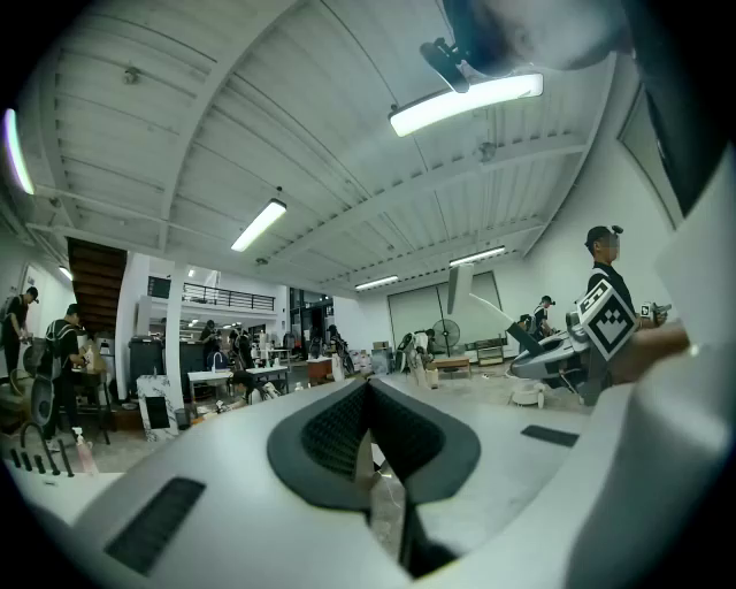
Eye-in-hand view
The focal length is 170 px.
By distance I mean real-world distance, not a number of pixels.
**Between point (306, 281) and point (504, 186), how far is it?**
4.63m

**Give me the difference in range between point (207, 316) and point (513, 257), the first being farther.**
1.96m

**So how far is point (381, 315) from point (365, 146)?**
4.98m

**So how far away from us is point (365, 146) in this picture?**
1.35m

